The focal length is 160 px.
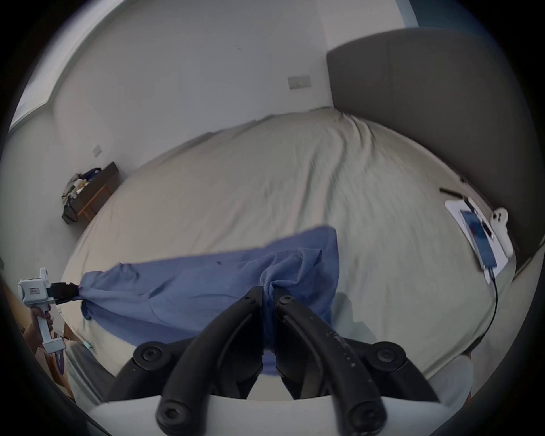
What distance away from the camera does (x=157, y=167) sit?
2.981 feet

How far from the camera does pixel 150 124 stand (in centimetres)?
99.9

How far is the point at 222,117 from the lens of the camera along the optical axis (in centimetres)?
110.3

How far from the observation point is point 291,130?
71.5 centimetres

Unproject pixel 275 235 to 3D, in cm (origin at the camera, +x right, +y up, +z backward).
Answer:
(0.5, -3.0, -27.8)

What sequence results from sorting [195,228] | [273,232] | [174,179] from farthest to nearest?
[174,179]
[195,228]
[273,232]

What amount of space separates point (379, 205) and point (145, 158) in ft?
6.06

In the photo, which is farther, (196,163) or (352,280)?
(196,163)

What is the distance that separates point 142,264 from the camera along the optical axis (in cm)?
27.9

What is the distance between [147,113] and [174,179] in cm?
105.2

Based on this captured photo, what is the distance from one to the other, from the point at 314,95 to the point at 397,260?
1350 mm

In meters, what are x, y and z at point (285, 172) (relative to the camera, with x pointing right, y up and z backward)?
(0.034, 0.124, -0.421)

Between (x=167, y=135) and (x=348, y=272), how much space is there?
1615mm

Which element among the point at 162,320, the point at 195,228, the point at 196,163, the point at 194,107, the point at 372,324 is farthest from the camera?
the point at 194,107

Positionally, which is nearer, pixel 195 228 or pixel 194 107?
pixel 195 228

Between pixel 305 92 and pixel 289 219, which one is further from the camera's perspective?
pixel 305 92

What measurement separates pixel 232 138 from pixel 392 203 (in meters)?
0.87

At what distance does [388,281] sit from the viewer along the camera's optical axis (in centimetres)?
17.5

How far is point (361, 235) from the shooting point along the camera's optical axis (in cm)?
23.7

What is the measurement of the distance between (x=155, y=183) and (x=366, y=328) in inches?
36.17

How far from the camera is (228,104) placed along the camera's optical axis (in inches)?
40.62

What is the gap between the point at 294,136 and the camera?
2.087 feet

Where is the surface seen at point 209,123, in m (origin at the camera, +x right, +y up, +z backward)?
(-0.528, 0.791, -1.116)
